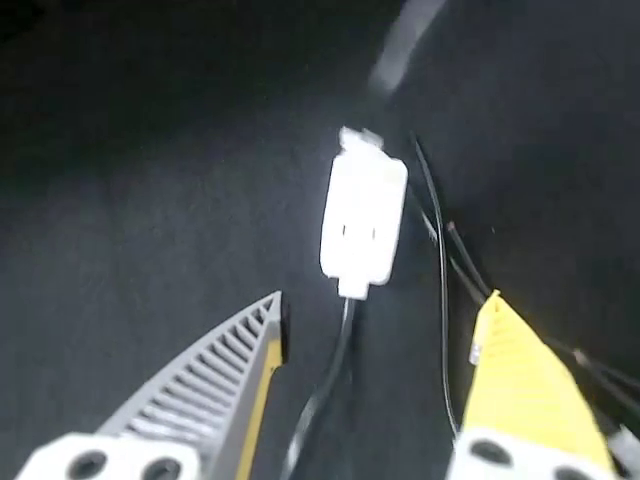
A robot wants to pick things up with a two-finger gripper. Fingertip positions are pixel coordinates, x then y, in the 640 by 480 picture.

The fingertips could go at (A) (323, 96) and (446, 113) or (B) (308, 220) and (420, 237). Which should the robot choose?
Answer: B

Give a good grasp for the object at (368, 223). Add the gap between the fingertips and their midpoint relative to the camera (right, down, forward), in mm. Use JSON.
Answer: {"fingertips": [[305, 202], [431, 219]], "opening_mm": 50, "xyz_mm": [23, -10, 179]}

